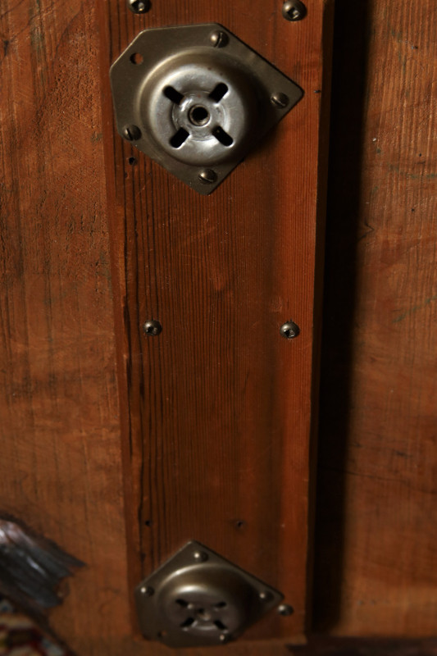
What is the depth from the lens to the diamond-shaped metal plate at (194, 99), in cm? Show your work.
Edges: (129, 44), (257, 145)
Actual size across the line of sight ≈ 7.3 cm
Size in pixels = √((257 - 129)² + (145 - 44)²) = 163 px
Focal length ≈ 1380 px
Depth = focal length × actual size / size in pixels = 1380 × 7.3 / 163 = 61.8 cm
